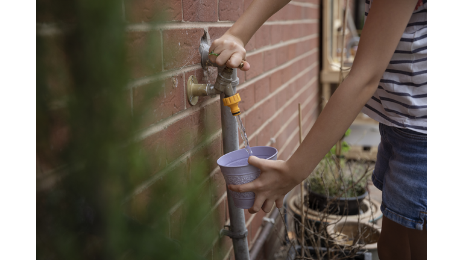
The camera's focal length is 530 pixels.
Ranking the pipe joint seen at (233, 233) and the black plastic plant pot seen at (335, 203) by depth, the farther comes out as the black plastic plant pot.
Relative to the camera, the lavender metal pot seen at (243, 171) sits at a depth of 98.0 cm.
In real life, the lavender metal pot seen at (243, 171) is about 11.9 cm long.
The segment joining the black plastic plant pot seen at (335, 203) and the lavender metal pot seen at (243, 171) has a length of 87.8 cm.
